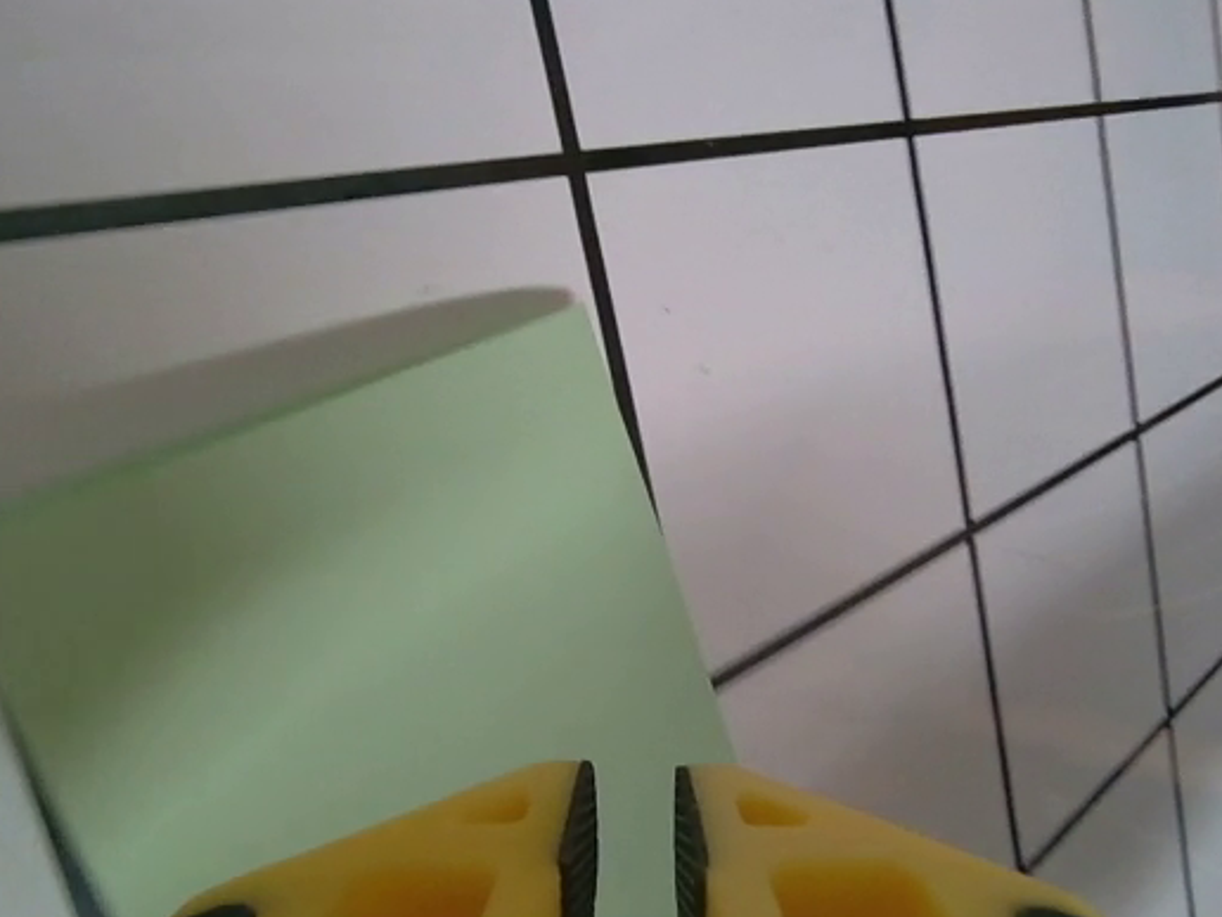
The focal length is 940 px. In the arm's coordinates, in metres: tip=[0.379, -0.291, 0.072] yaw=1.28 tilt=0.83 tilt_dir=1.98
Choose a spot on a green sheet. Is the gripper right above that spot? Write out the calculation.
Green sheet: pixel (261, 638)
Where the gripper would land: (378, 704)
Error right in the picture: about -0.018 m
Error up in the picture: about 0.011 m
Picture right, in the arm's axes = (cos(yaw), sin(yaw)) = (cos(1.28), sin(1.28)) = (0.287, 0.958)
Picture up, in the arm's axes = (-sin(yaw), cos(yaw)) = (-0.958, 0.287)
Move = error right * picture right + error up * picture up = -0.018 * (0.287, 0.958) + 0.011 * (-0.958, 0.287) = (-0.016, -0.014) m
Goal = tip + move = (0.379, -0.291) + (-0.016, -0.014) = (0.363, -0.305) m
Distance to move = sqrt((-0.016)^2 + (-0.014)^2) = 0.021 m
Lined up (within 0.02 m)? 0.021 >= 0.02, so no
